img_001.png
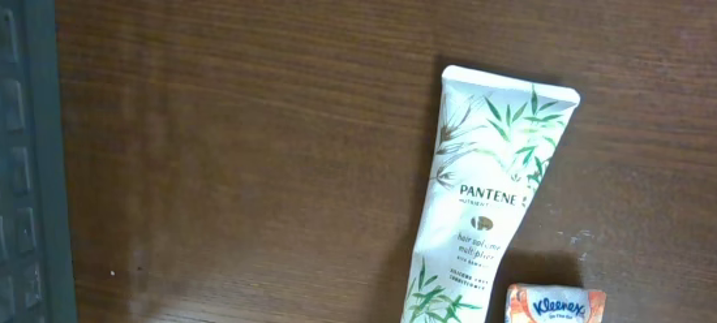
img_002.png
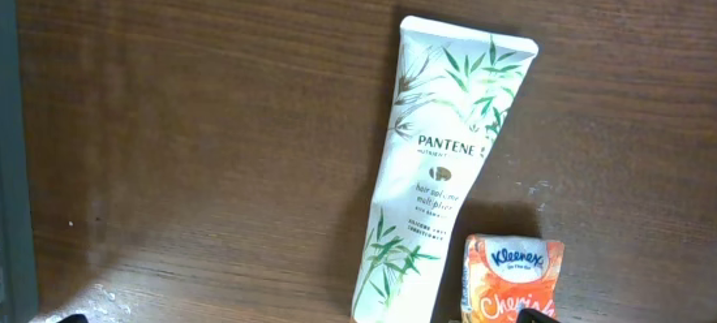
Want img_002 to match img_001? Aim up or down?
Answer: Up
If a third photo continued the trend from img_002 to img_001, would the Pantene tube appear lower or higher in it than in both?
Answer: Lower
